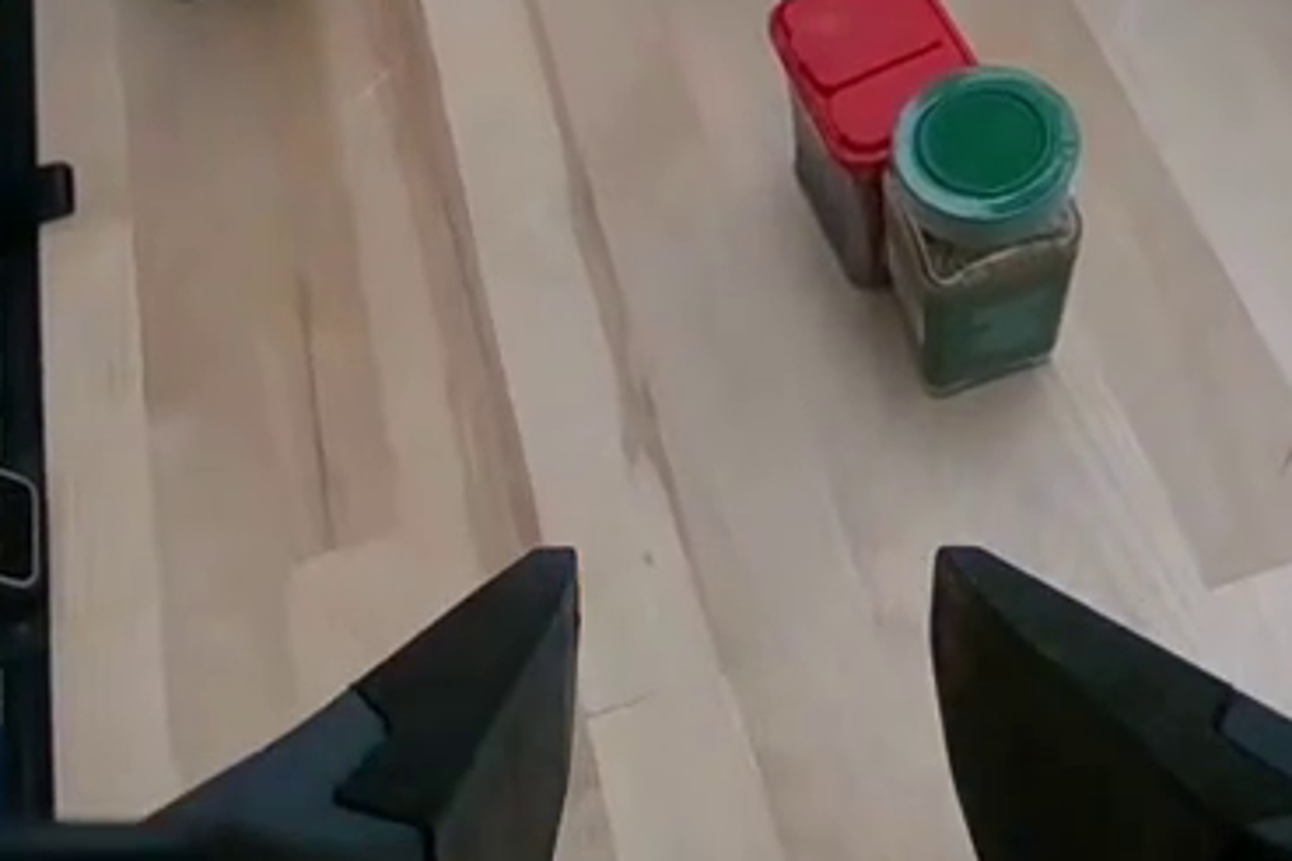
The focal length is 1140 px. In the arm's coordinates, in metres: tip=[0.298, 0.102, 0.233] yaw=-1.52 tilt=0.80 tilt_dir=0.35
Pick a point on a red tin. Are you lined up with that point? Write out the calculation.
Red tin: pixel (863, 82)
Where the gripper would land if it went straight down: (927, 775)
Offset right in the picture ≈ 0.003 m
Offset up in the picture ≈ 0.179 m
Picture right, in the arm's axes = (cos(yaw), sin(yaw)) = (cos(-1.52), sin(-1.52)) = (0.051, -0.999)
Picture up, in the arm's axes = (-sin(yaw), cos(yaw)) = (0.999, 0.051)
Move = offset right · picture right + offset up · picture up = 0.003 · (0.051, -0.999) + 0.179 · (0.999, 0.051) = (0.179, 0.006) m
Target = tip + move = (0.298, 0.102) + (0.179, 0.006) = (0.477, 0.108) m
Length of the move = √(0.179² + 0.006²) = 0.179 m
Lined up (within 0.02 m)? 0.179 ≥ 0.02, so no
